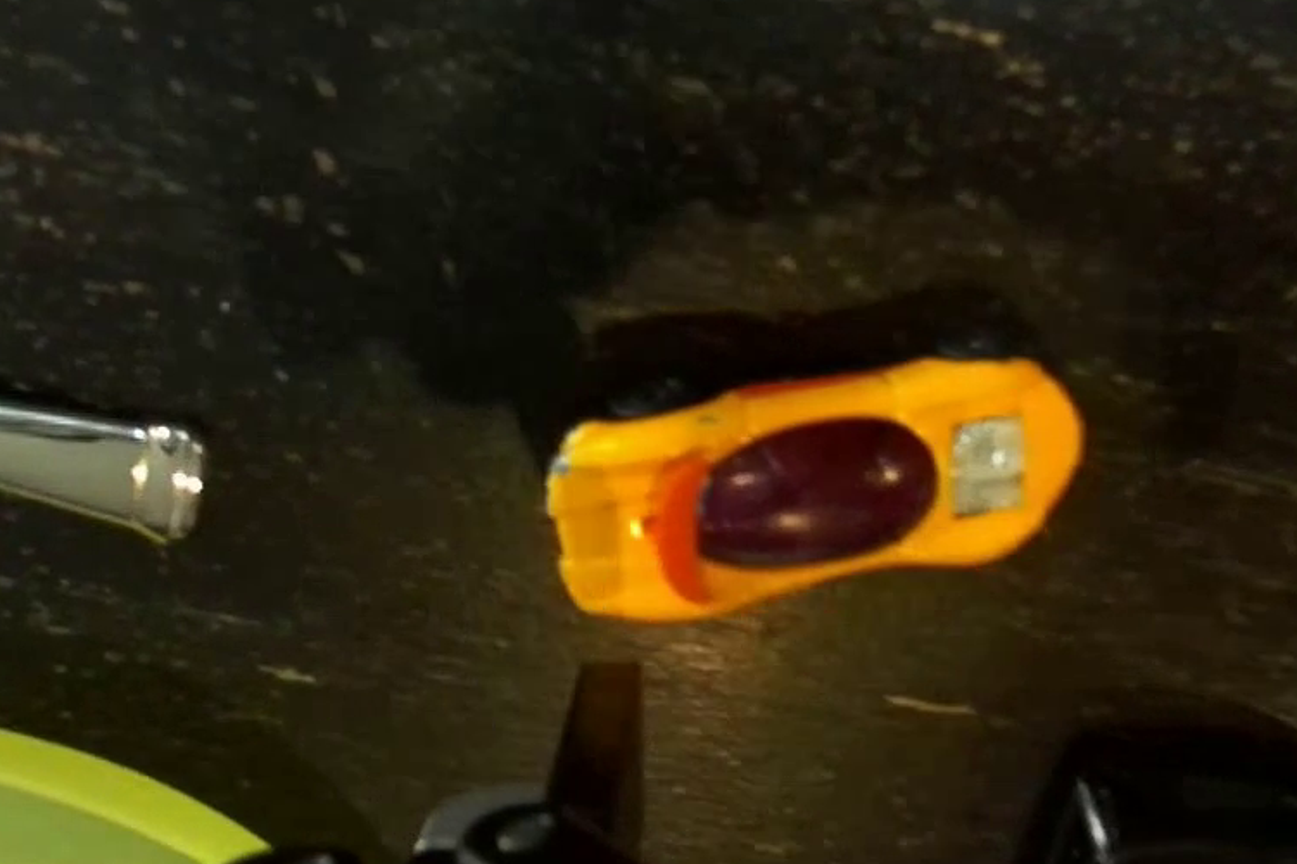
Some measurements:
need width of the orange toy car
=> 1 in
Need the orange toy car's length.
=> 3 in
